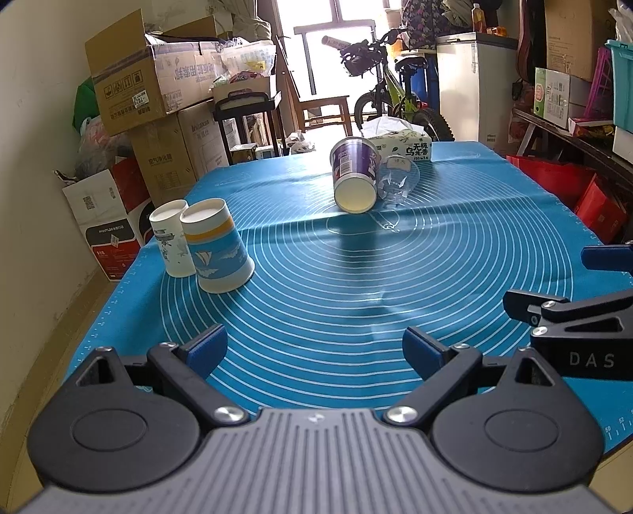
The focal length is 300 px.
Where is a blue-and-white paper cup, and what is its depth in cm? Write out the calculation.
Location: (217, 244)
Edges: (191, 257), (239, 235)
Apparent span = sqrt((239 - 191)**2 + (257 - 235)**2) = 53 px
Physical span ~ 5.2 cm
Distance from the camera = focal length * physical span / apparent span = 300 * 5.2 / 53 = 29.4 cm
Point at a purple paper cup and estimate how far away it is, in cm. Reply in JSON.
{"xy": [353, 173], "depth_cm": 34.5}
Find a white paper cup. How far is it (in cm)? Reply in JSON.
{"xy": [172, 237], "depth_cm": 29.5}
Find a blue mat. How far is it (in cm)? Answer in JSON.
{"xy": [316, 284], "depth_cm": 28.2}
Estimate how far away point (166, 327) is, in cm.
25.8
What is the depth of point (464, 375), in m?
0.073
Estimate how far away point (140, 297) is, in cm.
30.0
